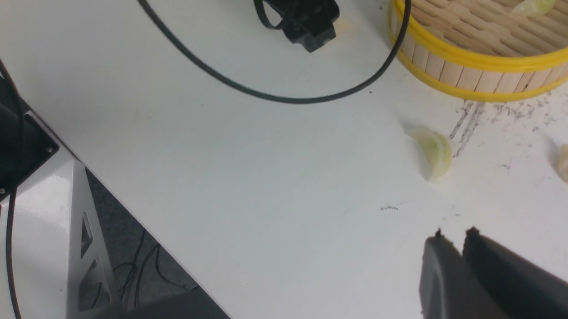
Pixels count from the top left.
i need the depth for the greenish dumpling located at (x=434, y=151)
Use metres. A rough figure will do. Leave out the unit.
0.41
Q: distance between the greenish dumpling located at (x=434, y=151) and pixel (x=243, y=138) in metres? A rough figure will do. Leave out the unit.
0.21
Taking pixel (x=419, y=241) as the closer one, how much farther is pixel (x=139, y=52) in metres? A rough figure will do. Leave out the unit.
0.17
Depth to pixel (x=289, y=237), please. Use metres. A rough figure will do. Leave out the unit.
0.42
